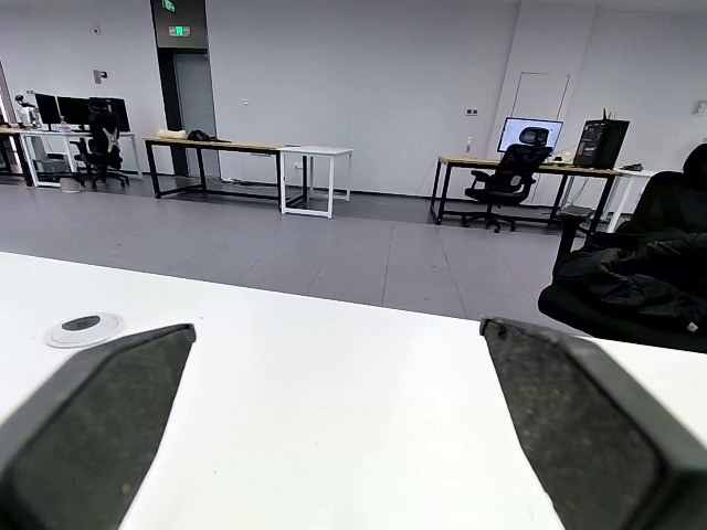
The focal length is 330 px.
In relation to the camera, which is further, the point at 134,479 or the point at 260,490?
the point at 260,490

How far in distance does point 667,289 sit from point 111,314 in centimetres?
117.4

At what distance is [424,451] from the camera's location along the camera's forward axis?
0.714ft

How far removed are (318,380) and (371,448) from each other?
73mm

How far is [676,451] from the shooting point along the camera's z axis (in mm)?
45

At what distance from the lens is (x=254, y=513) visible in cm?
17.8

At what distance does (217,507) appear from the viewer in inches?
7.04

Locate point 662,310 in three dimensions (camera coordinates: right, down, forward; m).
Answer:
(0.788, 0.044, 0.839)

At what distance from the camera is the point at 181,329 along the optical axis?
3.64 inches

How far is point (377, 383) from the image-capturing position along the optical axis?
0.27m

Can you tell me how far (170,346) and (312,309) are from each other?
0.28 m

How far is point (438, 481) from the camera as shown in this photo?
199 mm

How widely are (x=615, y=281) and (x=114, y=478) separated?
3.662 ft

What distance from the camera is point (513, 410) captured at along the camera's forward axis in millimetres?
80

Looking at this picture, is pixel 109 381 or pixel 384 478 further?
pixel 384 478

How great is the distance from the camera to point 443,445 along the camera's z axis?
222 mm

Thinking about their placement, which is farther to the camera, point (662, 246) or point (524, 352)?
point (662, 246)

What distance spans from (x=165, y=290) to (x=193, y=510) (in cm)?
27.4

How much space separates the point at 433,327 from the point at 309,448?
0.601 feet

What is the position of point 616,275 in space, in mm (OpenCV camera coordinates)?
(707, -46, 884)

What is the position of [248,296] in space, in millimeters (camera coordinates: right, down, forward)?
(-115, 4, 383)

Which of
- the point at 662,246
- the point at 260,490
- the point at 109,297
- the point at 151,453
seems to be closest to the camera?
the point at 151,453

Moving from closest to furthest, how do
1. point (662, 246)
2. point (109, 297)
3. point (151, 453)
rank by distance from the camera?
point (151, 453) → point (109, 297) → point (662, 246)
